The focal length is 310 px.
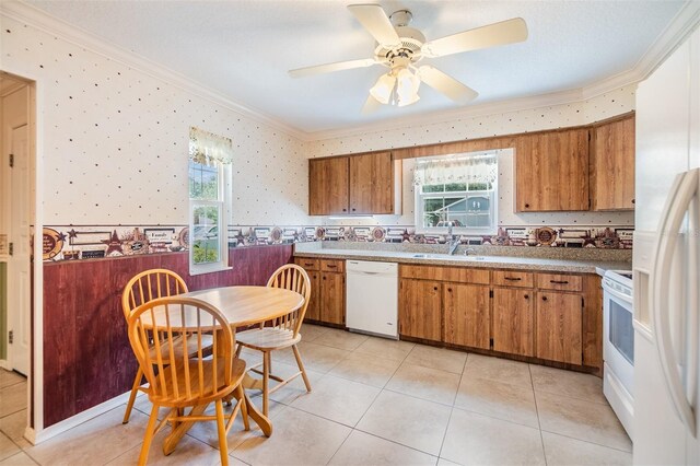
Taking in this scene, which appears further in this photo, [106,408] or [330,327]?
[330,327]

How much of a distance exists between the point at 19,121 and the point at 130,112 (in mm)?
1036

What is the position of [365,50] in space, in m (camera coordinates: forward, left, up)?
(2.30, -0.12, 1.36)

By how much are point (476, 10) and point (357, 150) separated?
2487mm

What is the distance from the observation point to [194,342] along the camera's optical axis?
86.9 inches

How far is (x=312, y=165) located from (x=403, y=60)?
273 cm

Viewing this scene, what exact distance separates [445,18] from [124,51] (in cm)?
229

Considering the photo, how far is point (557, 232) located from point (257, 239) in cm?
327

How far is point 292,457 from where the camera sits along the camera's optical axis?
1728 mm

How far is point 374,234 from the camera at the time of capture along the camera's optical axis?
14.0ft

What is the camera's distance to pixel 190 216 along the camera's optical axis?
2.87 m

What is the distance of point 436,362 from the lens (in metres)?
2.90

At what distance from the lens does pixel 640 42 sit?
85.4 inches

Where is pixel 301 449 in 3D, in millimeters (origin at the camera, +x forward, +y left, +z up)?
(1795, 283, -1255)

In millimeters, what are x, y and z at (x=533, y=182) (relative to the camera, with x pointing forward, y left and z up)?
(3131, -1857, 515)

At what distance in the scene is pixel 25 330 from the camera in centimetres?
263

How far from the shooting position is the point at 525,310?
2852 mm

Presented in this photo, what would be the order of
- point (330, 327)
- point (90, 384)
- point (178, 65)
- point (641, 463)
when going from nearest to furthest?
1. point (641, 463)
2. point (90, 384)
3. point (178, 65)
4. point (330, 327)

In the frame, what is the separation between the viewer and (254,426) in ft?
6.58

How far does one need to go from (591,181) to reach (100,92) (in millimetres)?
4125

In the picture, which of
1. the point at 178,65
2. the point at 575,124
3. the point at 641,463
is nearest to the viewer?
the point at 641,463

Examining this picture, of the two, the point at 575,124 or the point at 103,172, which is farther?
the point at 575,124

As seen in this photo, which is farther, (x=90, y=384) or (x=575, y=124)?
(x=575, y=124)
